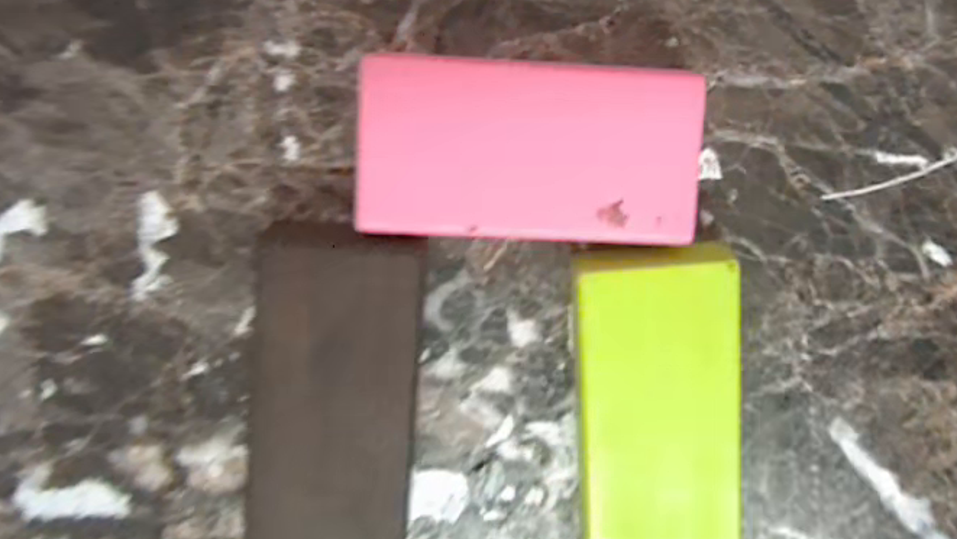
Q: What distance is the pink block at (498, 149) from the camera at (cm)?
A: 17.0 centimetres.
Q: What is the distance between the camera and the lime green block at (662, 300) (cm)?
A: 17.7 centimetres.
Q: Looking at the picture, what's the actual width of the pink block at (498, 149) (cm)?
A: 2.9 centimetres.
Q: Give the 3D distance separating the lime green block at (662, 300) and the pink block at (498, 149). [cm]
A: 3.9 centimetres.
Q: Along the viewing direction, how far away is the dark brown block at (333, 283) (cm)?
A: 17.1 centimetres.
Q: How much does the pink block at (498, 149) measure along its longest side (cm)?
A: 6.0 centimetres.
